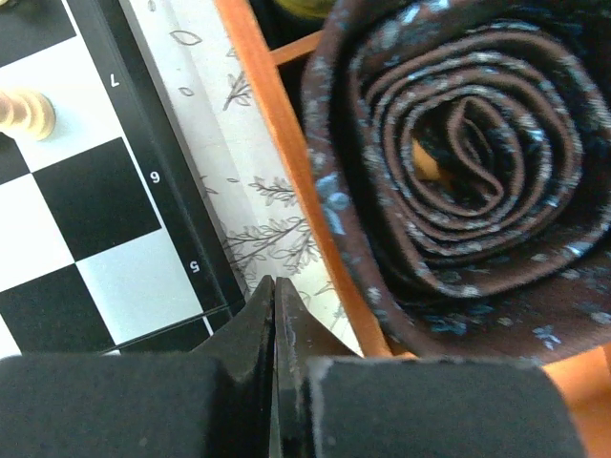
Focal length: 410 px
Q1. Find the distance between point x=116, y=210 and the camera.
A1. 0.136 m

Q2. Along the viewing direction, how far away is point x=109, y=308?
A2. 0.140 m

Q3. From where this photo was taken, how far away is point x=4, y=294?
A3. 0.136 m

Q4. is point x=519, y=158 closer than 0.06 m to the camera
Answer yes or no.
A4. no

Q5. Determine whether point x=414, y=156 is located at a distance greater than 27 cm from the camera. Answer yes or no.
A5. no

